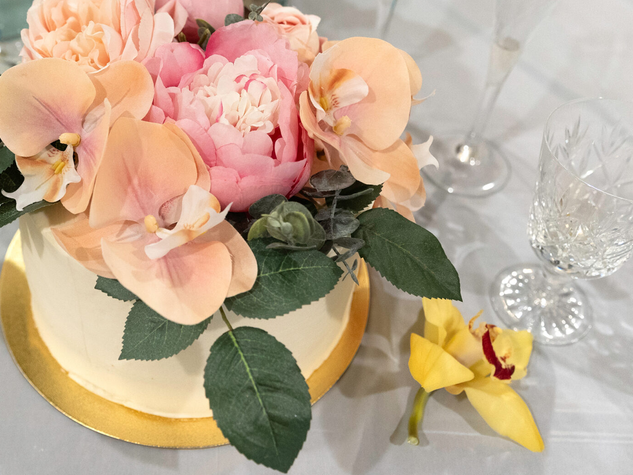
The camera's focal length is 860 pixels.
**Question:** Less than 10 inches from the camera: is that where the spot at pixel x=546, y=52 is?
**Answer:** no

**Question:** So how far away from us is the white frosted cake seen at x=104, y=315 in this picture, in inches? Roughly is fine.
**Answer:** 17 inches

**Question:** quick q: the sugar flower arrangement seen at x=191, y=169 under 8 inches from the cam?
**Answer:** no

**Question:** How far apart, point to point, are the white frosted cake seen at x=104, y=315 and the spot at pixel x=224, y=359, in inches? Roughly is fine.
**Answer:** 3 inches

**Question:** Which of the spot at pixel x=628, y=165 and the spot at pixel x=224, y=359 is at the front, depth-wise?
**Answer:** the spot at pixel x=224, y=359

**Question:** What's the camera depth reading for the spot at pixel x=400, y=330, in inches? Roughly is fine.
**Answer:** 19 inches

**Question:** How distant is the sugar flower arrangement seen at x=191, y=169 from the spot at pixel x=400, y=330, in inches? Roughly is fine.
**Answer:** 8 inches

